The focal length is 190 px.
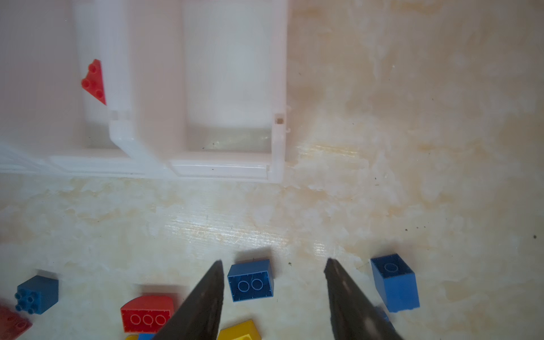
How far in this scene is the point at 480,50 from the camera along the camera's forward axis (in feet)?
0.620

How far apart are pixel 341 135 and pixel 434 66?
11.1 cm

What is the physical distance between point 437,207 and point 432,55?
0.152 m

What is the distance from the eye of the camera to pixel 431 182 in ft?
0.691

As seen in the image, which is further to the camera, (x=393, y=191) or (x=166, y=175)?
(x=393, y=191)

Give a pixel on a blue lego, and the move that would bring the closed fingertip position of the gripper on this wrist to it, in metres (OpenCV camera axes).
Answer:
[250, 284], offset (-0.027, 0.080, 0.125)

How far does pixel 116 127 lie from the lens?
5.47 inches

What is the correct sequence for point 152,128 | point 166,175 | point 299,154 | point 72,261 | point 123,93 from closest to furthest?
point 123,93, point 152,128, point 166,175, point 299,154, point 72,261

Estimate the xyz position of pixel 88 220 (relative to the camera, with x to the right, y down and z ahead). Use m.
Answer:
(-0.237, 0.067, 0.242)

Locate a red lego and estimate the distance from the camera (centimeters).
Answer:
[94, 82], 19.1 centimeters

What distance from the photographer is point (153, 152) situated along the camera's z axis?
0.520ft

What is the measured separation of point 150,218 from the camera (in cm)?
23.7

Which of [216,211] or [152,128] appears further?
[216,211]

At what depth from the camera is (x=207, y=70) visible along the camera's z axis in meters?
0.204

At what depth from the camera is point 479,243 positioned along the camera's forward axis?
21.7 cm

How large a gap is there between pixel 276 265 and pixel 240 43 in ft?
0.795

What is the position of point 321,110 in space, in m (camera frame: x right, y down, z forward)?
(0.051, -0.054, 0.206)

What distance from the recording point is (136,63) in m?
0.139

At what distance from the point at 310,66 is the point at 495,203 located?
248mm
